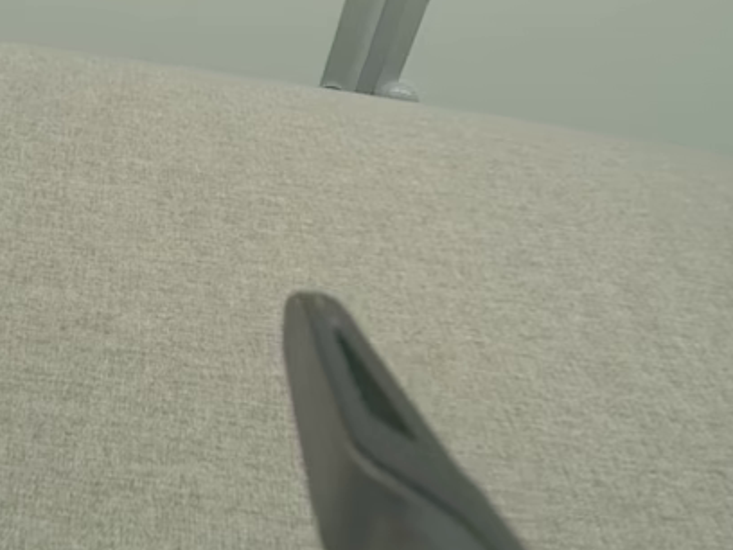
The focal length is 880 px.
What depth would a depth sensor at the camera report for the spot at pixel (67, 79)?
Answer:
365 millimeters
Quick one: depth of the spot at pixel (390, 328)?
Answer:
283 millimeters
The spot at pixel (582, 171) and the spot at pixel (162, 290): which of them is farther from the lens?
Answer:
the spot at pixel (582, 171)
